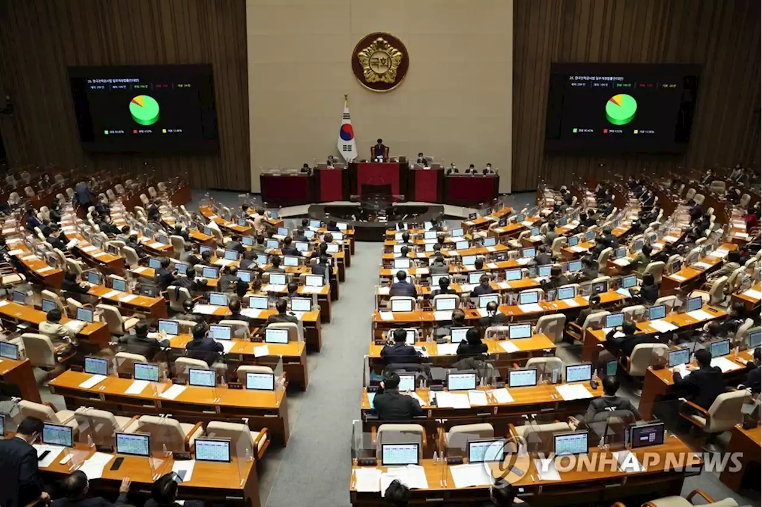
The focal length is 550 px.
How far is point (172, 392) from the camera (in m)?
6.684
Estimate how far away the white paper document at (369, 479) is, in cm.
512.9
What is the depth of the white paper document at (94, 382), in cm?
689.1
